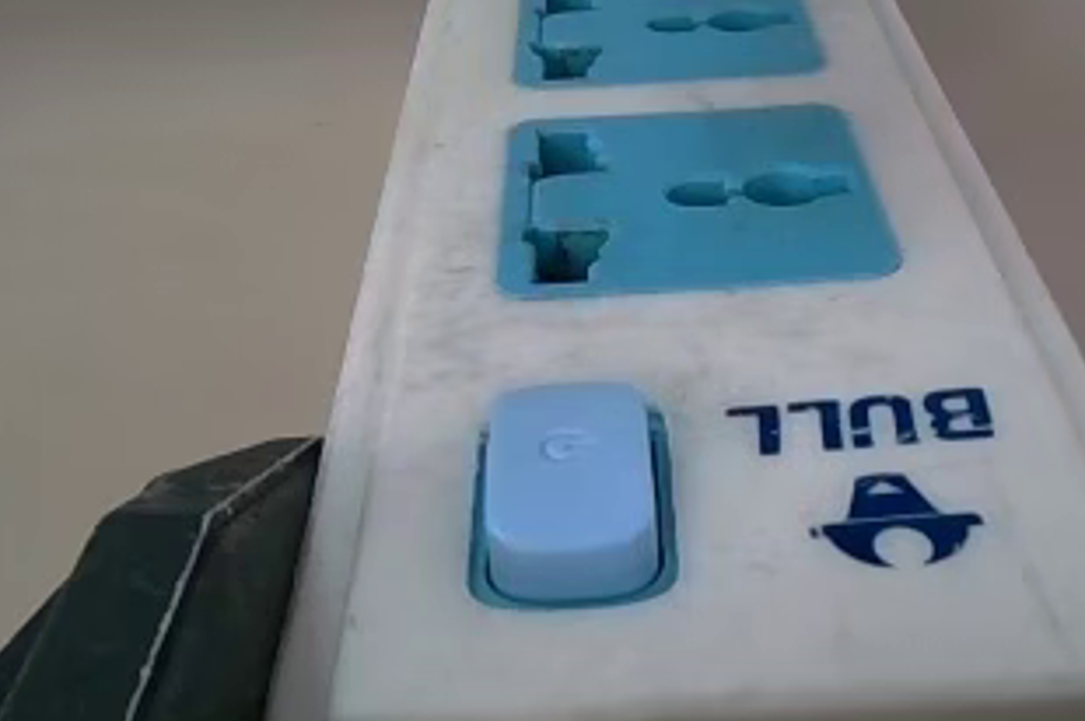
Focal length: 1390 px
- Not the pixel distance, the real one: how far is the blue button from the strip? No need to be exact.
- 20 mm
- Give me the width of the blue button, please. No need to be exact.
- 12 mm
